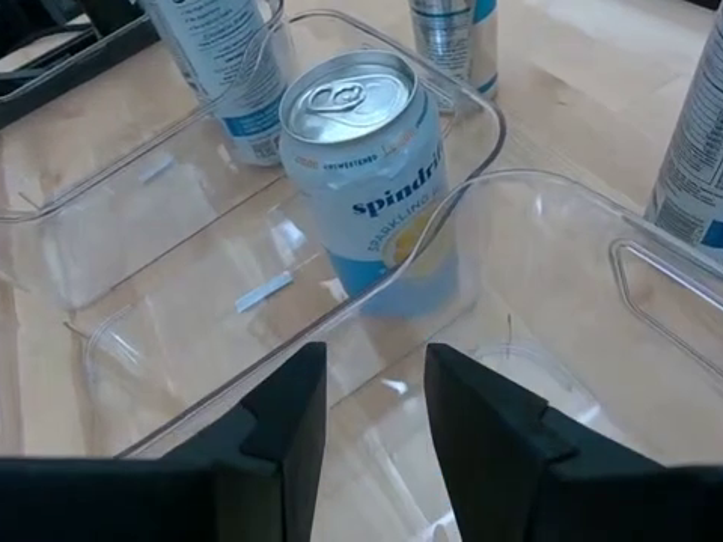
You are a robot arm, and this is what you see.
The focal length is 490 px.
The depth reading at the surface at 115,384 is 11.4 inches.
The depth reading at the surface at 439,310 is 10.6 inches.
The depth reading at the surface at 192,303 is 12.3 inches.
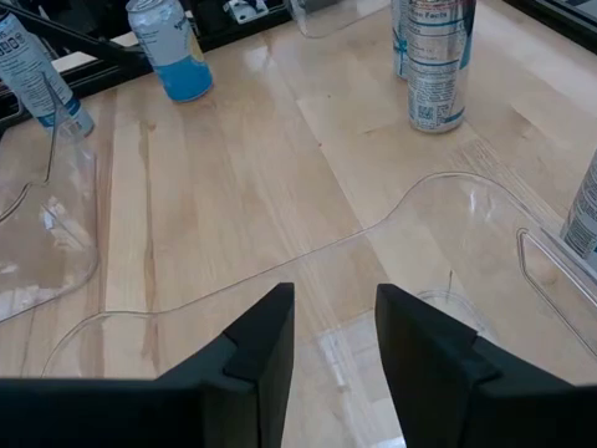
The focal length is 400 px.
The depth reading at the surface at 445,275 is 11.8 inches.
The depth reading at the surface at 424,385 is 2.9 inches.
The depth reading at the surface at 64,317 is 14.0 inches.
